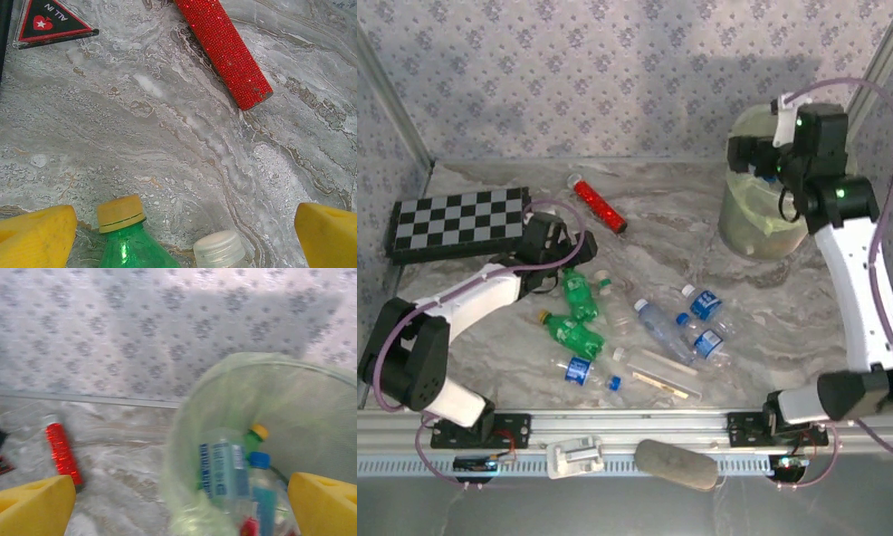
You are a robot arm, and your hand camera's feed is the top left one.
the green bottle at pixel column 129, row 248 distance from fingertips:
2.6 inches
